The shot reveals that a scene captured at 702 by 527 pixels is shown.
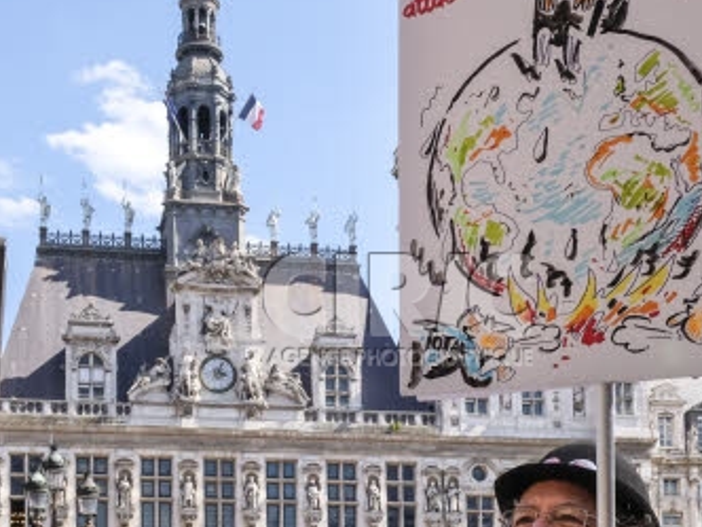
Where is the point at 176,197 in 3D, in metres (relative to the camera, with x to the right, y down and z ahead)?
(-4.26, -1.60, 38.24)

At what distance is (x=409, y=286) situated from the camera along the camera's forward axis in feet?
13.6

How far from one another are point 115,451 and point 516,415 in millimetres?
9685

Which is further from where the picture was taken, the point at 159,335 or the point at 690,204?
the point at 159,335

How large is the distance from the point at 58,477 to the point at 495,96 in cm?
1944

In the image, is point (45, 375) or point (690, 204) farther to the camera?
point (45, 375)

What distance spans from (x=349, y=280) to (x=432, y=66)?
1385 inches

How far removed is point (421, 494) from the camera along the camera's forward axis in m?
36.6

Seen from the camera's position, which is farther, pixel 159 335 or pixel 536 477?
pixel 159 335

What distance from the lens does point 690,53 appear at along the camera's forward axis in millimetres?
3724

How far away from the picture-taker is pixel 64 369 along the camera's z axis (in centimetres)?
3631

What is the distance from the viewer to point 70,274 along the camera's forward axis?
38.1 meters

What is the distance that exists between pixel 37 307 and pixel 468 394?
34.1m

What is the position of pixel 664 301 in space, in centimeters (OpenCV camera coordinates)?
(74, 9, 365)

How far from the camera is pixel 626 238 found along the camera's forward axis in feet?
12.3

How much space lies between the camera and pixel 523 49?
4001mm

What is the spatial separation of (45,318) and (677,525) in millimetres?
16845

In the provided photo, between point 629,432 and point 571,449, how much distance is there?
3485 cm

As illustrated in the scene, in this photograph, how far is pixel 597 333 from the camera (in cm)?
375

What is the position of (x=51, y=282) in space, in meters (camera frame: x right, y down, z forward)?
(-7.23, 0.47, 37.86)

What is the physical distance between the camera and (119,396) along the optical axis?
3635 centimetres
